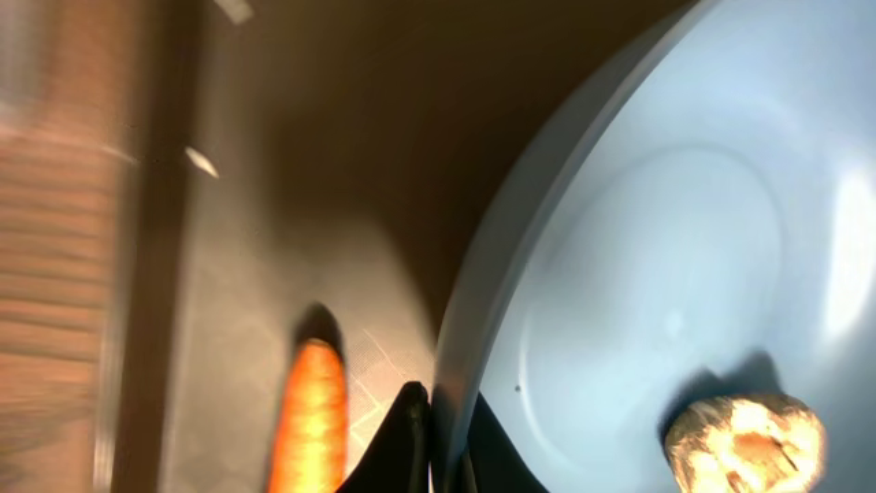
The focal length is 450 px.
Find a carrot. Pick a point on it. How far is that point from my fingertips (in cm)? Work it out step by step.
Where the fingertips would meet: at (436, 404), depth ≈ 9.5 cm
Carrot: at (311, 429), depth ≈ 12.9 cm
Forward = object depth − fingertip depth = 12.9 − 9.5 = 3.4 cm
Right of the fingertips ≈ -3.7 cm
Down from the fingertips ≈ 2.0 cm
Distance = √(forward² + right² + down²) = √(3.4² + (-3.7)² + 2.0²) = 5.4 cm
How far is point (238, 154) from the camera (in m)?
0.131
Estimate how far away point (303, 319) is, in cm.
14.3
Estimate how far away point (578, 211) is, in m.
0.117
